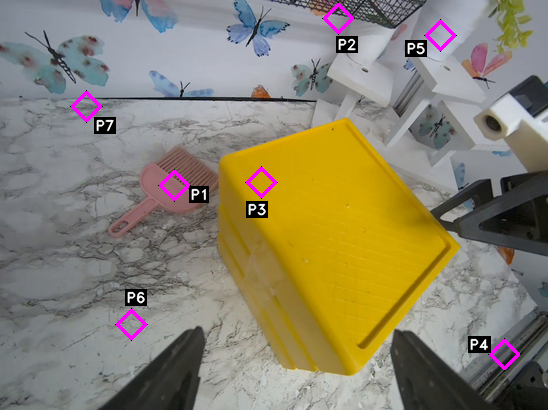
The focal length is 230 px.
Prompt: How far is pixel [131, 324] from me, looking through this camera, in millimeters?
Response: about 331 mm

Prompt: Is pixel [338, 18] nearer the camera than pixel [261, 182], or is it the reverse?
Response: pixel [261, 182]

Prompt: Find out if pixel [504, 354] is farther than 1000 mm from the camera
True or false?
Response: false

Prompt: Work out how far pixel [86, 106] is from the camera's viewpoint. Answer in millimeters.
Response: about 496 mm

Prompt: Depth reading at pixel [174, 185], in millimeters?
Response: about 441 mm

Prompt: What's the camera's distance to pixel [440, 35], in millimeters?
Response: about 436 mm

